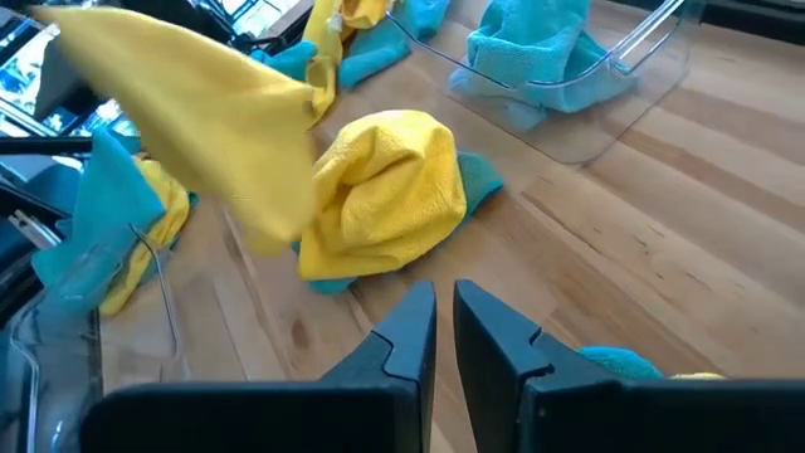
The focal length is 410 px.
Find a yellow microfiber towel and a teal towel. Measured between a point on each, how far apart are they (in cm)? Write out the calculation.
Yellow microfiber towel: pixel (127, 283), depth ≈ 53.7 cm
Teal towel: pixel (530, 44), depth ≈ 38.3 cm
Offset across the image ≈ 54.7 cm
Depth offset = 53.7 − 38.3 = 15.4 cm
Distance = √(offset across the image² + depth offset²) = √(54.7² + 15.4²) = 56.8 cm
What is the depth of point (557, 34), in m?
0.384
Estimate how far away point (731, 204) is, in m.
0.288
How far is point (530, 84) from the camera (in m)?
0.357
